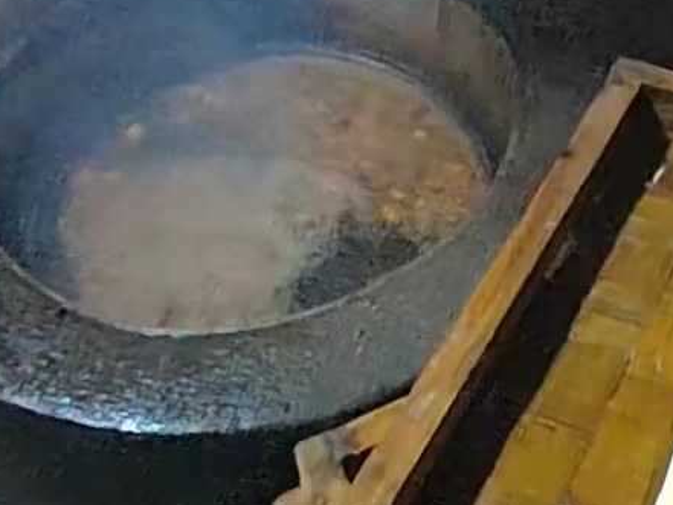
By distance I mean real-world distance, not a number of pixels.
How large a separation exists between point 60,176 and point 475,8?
0.746 m

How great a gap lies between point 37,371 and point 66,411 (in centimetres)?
9.1

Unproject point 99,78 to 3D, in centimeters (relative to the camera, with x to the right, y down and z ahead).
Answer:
(-39.6, -29.7, 153.5)

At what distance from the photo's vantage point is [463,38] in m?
1.518

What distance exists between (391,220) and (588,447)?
91.8 centimetres

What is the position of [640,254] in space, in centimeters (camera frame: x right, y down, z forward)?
(21.6, 0.1, 60.4)

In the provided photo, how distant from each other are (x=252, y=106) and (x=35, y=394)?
2.472 ft

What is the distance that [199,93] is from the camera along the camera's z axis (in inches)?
63.03

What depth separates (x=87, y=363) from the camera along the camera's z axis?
101.9 centimetres

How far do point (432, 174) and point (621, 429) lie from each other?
3.124 ft

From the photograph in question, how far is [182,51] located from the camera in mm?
1608

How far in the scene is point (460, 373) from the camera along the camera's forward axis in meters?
0.518

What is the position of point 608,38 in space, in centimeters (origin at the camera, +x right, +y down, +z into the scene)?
(45.4, -35.4, 142.3)

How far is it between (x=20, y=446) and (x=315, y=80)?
31.83 inches

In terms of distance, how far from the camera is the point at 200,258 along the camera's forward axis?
142.2 centimetres

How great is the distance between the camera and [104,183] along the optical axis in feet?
4.856

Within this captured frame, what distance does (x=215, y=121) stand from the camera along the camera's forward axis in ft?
5.234

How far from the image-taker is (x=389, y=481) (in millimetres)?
477
